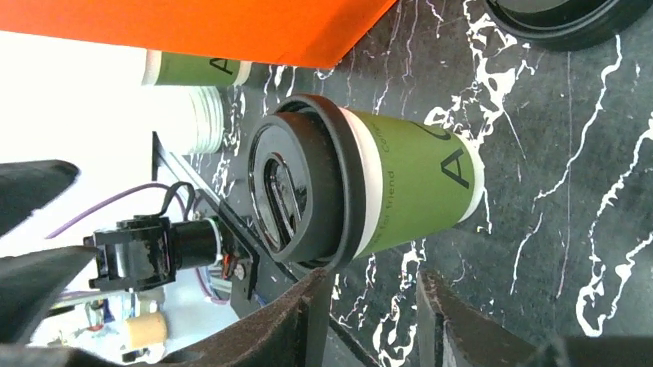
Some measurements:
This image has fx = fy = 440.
### how long the cup @ column 366, row 180 in real life
Answer in cm. Tell me briefly.
It's about 12.4 cm long.

### What's the cup @ column 366, row 180's width? Answer in cm. Tell me briefly.
It measures about 7.6 cm.

### Using depth, how far is the black lid @ column 564, row 14 from the cup @ column 366, row 180? Answer in cm. Tell me briefly.
approx 11.3 cm

